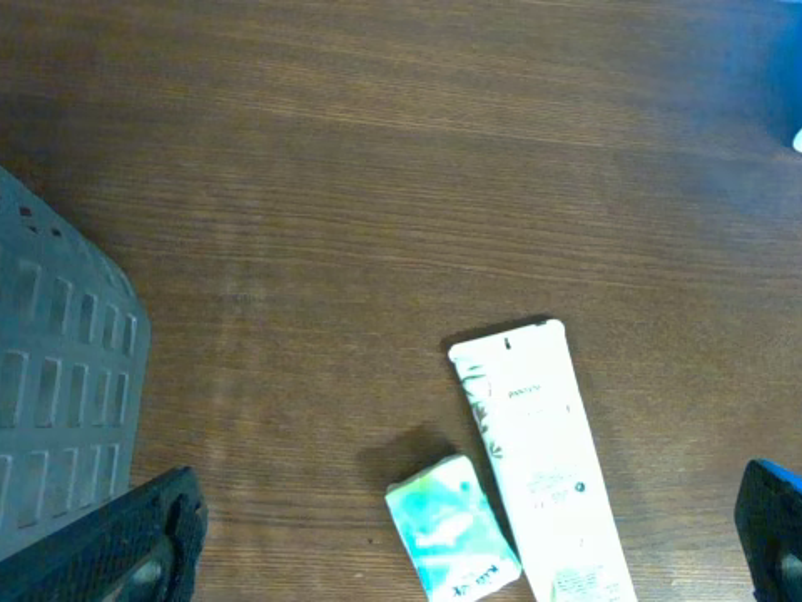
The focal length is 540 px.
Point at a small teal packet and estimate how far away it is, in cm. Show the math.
Position in the image: (456, 544)
Opposite edges: (409, 554), (492, 514)
Apparent size = √((492 − 409)² + (554 − 514)²) = 92 px
Physical size ≈ 5.1 cm
Distance from the camera = focal length × physical size / apparent size = 540 × 5.1 / 92 = 29.9 cm
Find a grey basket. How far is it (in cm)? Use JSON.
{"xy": [44, 325], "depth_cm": 21.4}
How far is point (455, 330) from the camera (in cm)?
35.8
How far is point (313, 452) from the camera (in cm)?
33.2
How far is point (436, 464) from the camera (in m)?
0.32
